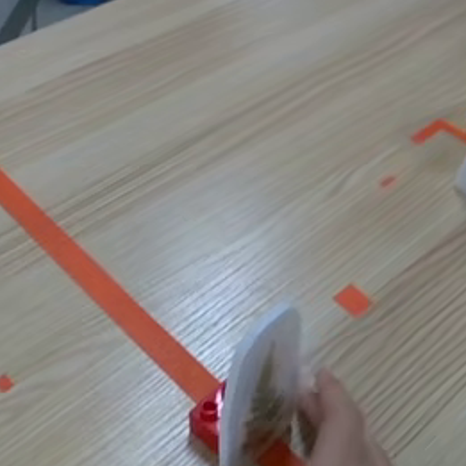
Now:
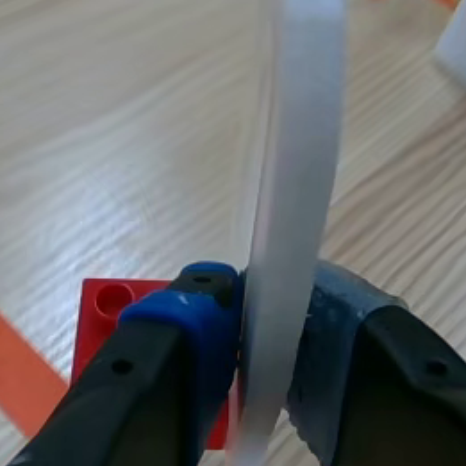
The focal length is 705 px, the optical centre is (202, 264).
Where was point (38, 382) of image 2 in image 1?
[212, 388]
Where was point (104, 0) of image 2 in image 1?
[237, 161]
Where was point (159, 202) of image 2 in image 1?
[274, 290]
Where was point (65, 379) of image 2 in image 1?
[227, 387]
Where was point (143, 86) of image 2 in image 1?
[263, 218]
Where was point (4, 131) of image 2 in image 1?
[184, 250]
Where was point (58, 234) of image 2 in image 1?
[218, 310]
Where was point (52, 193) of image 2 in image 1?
[214, 286]
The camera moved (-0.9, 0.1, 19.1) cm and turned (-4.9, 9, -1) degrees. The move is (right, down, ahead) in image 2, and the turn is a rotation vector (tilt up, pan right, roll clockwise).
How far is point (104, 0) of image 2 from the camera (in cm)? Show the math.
In image 1: (237, 161)
Lens distortion: small
With the camera's turn undone = (237, 161) rotated by (4.9, -9, 1) degrees = (128, 97)
Disparity in y = 97 − 0 = 97 px
Pixels from centre = 97 − 264 = -167 px
Depth = (focal length × move down − pixels from centre × move ahead) ÷ disparity = (705 × 0.1 − (-167) × 19.1) ÷ 97 = (70.5 − (-3189.7)) ÷ 97 = 3260.2 ÷ 97 = 33.6 cm
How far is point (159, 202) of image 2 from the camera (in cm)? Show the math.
In image 1: (274, 290)
Lens distortion: small
With the camera's turn undone = (274, 290) rotated by (4.9, -9, 1) degrees = (163, 230)
Disparity in y = 230 − 202 = 28 px
Pixels from centre = 230 − 264 = -34 px
Depth = (focal length × move down − pixels from centre × move ahead) ÷ disparity = (705 × 0.1 − (-34) × 19.1) ÷ 28 = (70.5 − (-649.4)) ÷ 28 = 719.9 ÷ 28 = 25.7 cm
